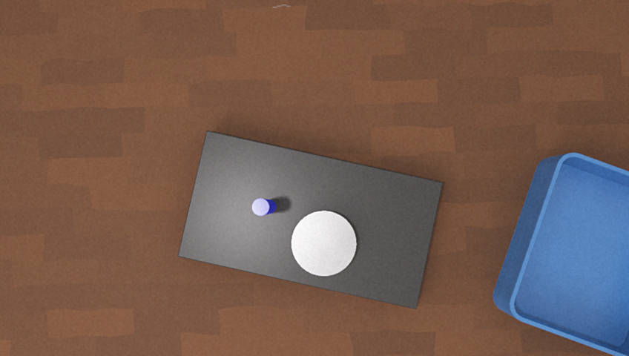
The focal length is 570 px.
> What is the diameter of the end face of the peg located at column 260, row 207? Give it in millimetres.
8
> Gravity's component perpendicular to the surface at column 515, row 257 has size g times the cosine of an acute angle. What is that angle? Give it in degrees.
90
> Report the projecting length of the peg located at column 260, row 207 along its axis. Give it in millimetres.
54
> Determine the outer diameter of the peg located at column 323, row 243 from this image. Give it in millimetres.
36
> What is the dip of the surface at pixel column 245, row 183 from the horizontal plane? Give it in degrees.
0
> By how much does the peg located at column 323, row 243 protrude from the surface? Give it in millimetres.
11
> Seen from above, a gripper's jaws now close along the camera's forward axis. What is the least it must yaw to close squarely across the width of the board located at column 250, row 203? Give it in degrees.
12
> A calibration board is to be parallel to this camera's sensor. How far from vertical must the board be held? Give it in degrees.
87
